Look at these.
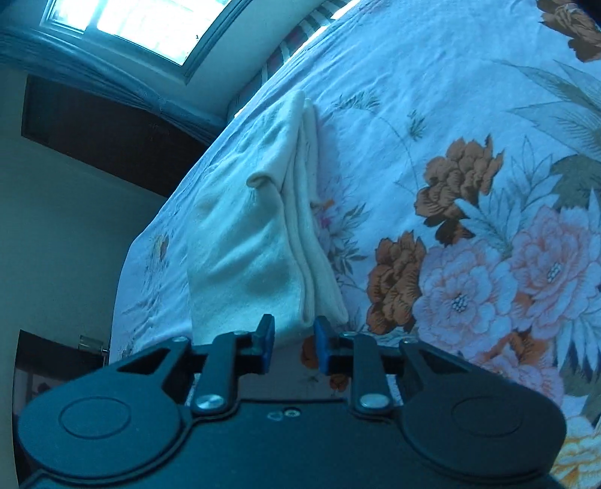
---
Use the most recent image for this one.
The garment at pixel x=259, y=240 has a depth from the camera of 21.8 centimetres.
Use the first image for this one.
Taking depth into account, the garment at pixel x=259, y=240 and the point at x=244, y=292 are 4.2 centimetres apart.
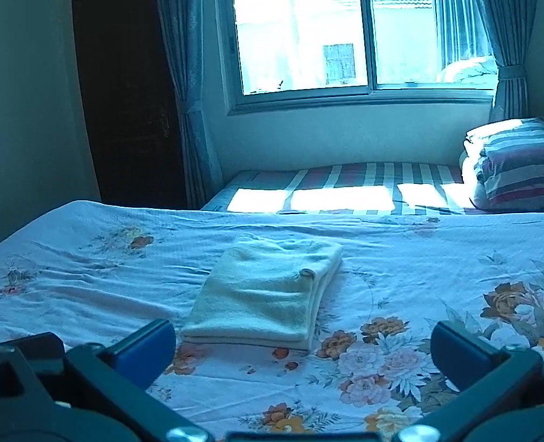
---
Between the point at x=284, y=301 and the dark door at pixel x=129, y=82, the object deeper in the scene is the dark door at pixel x=129, y=82.
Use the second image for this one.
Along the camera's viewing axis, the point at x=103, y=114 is 266.3 centimetres out.
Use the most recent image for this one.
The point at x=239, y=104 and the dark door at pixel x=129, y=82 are 81.1 centimetres apart.
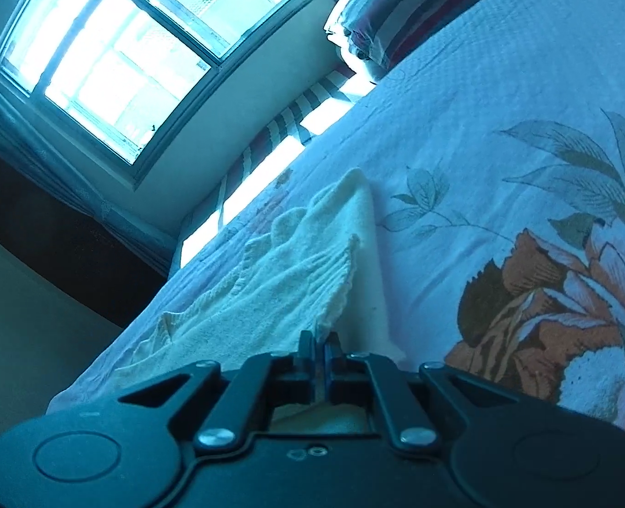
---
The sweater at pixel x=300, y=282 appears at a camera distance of 19.3 centimetres.
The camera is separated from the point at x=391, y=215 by 21.2 centimetres.
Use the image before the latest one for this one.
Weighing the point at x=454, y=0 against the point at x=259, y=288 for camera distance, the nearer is the point at x=259, y=288.
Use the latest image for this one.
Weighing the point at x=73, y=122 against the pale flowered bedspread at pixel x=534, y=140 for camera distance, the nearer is the pale flowered bedspread at pixel x=534, y=140.
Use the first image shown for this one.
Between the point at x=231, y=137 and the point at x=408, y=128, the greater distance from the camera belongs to the point at x=231, y=137.
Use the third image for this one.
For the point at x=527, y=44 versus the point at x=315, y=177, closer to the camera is the point at x=527, y=44.
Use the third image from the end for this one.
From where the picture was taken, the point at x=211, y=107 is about 184.7 centimetres away.
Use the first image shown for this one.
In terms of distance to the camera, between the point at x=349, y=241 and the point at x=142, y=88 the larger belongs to the point at x=142, y=88.
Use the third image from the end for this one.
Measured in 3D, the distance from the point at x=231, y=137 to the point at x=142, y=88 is 166.4 centimetres.
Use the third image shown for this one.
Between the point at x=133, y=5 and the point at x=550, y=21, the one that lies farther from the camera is the point at x=133, y=5.
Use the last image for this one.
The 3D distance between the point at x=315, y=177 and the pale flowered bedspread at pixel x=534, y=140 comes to 20.6 centimetres.
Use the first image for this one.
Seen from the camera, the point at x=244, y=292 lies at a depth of 21.9 centimetres.
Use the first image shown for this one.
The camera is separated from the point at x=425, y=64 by 19.7 centimetres.
